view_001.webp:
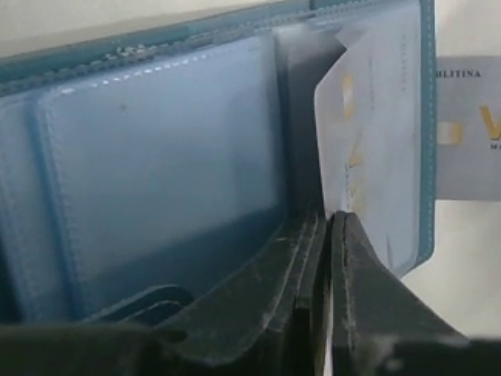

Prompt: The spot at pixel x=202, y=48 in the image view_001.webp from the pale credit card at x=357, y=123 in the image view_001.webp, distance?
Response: 0.053 m

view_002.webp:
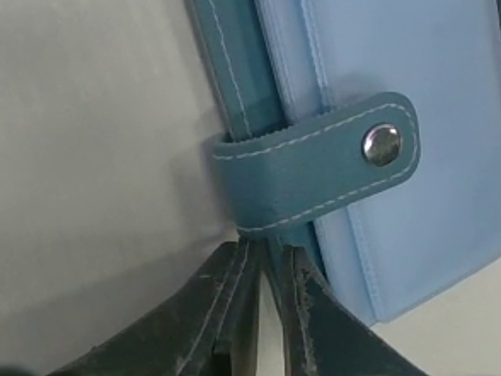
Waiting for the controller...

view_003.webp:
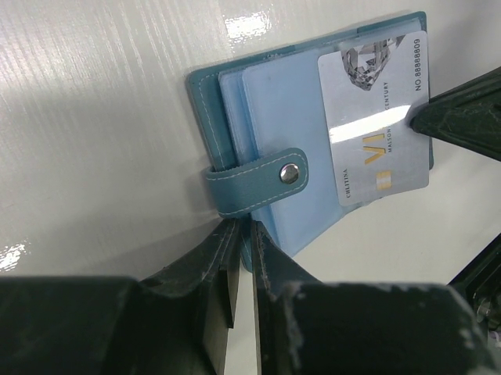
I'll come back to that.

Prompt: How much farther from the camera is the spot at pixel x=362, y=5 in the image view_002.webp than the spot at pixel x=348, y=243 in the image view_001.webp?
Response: 0.028 m

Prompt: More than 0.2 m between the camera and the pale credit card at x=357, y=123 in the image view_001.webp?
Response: no

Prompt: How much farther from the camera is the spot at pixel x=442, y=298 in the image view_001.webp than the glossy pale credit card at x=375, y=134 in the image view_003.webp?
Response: 0.086 m

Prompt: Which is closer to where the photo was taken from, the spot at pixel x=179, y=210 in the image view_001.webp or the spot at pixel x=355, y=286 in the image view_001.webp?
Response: the spot at pixel x=355, y=286 in the image view_001.webp

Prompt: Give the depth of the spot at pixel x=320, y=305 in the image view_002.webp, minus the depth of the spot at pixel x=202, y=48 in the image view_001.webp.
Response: -0.028 m

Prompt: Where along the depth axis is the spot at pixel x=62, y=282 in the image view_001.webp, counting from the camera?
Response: 0.117 m

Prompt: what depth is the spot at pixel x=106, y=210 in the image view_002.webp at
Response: 0.142 m

